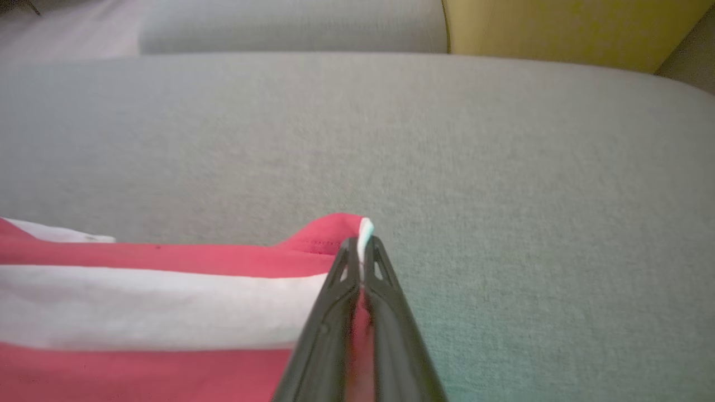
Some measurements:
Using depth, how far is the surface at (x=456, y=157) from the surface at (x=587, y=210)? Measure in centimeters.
The distance from the surface at (x=456, y=157) to the surface at (x=587, y=210) is 9.4 cm.

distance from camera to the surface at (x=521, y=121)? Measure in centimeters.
The surface at (x=521, y=121) lies at roughly 22.7 cm from the camera.

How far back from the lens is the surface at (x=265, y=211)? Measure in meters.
The camera sees the surface at (x=265, y=211) at a depth of 0.185 m.

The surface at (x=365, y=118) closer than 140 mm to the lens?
No

